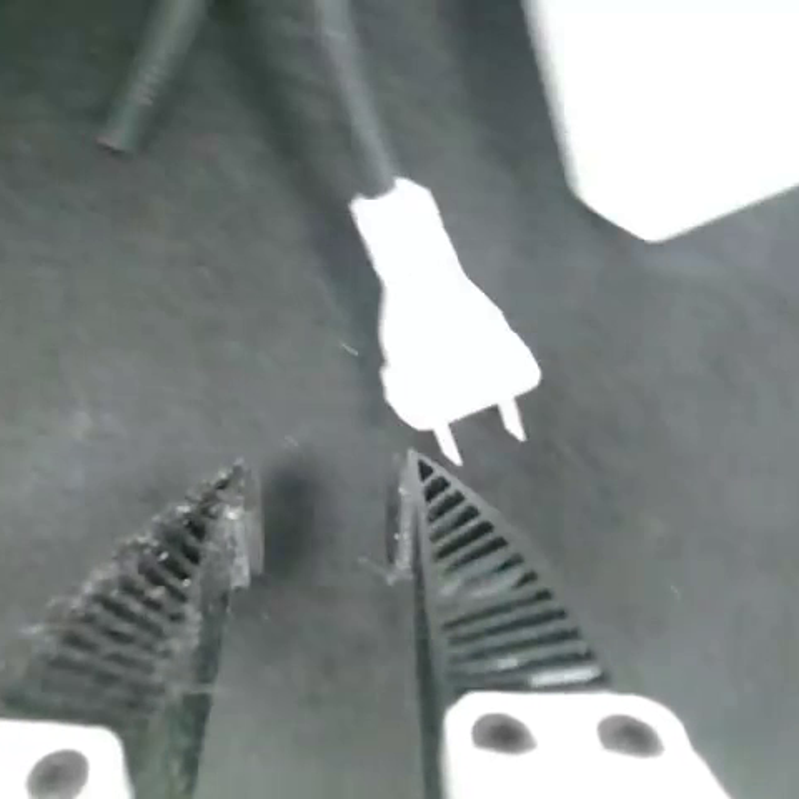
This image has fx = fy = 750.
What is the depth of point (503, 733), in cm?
7.8
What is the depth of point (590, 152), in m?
0.122
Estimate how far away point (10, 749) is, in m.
0.072
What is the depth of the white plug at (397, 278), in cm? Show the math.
Physical size ≈ 4.5 cm
Edge pixels: (351, 205), (481, 410)
Apparent size = √((481 − 351)² + (410 − 205)²) = 243 px
Depth = focal length × physical size / apparent size = 750 × 4.5 / 243 = 13.9 cm
